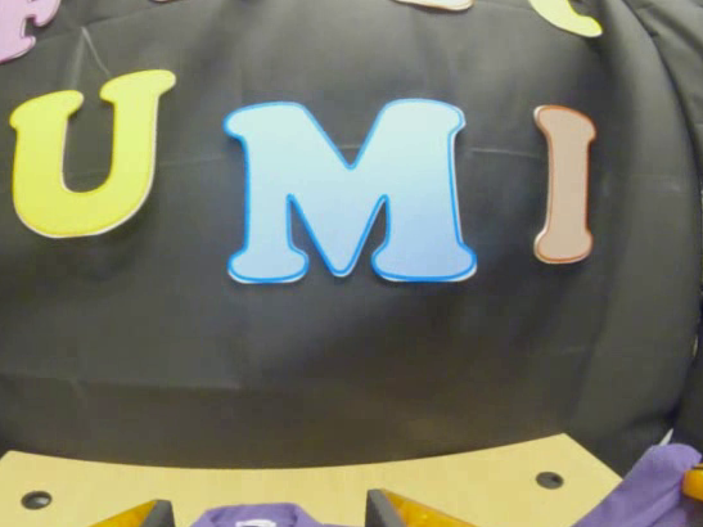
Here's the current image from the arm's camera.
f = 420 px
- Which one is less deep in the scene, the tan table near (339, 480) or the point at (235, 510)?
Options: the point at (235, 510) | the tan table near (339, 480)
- the point at (235, 510)
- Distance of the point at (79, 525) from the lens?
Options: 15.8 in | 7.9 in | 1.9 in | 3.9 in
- 15.8 in
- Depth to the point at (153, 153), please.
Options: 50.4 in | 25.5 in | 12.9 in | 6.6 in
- 25.5 in
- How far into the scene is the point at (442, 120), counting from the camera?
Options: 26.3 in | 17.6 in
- 26.3 in
